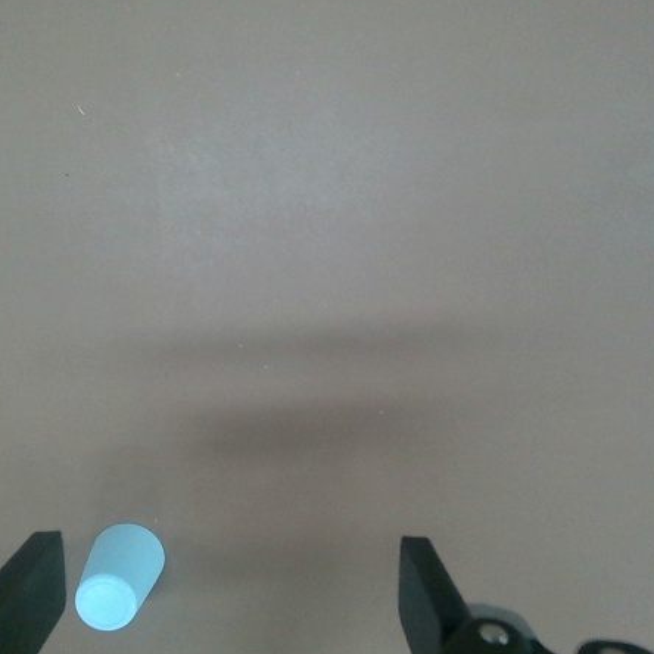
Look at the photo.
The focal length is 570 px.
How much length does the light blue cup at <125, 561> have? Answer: That's around 10.0 cm.
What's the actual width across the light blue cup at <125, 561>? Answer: 6.3 cm
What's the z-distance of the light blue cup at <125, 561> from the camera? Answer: Estimated at 52.8 cm.
